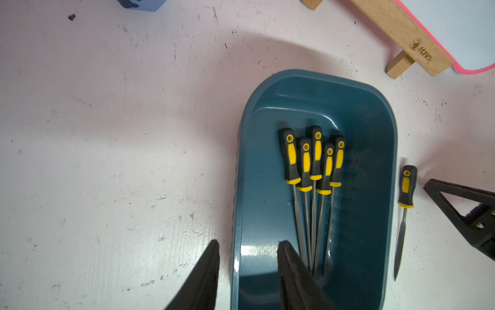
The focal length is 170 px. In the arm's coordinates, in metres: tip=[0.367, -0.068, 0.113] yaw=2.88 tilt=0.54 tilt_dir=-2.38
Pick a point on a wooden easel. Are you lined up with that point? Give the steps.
Wooden easel: pixel (421, 51)
Spot straight below the gripper: (221, 201)
Offset right in the picture ~ 0.217 m
Offset up in the picture ~ 0.154 m
Picture right, in the arm's axes = (cos(yaw), sin(yaw)) = (cos(2.88), sin(2.88)) = (-0.966, 0.259)
Picture up, in the arm's axes = (-sin(yaw), cos(yaw)) = (-0.259, -0.966)
Move = offset right * picture right + offset up * picture up = 0.217 * (-0.966, 0.259) + 0.154 * (-0.259, -0.966) = (-0.250, -0.093) m
Goal = tip + move = (0.367, -0.068) + (-0.250, -0.093) = (0.117, -0.161) m
Distance to move = sqrt((-0.250)**2 + (-0.093)**2) = 0.267 m
Lined up (within 0.02 m)? 0.267 >= 0.02, so no
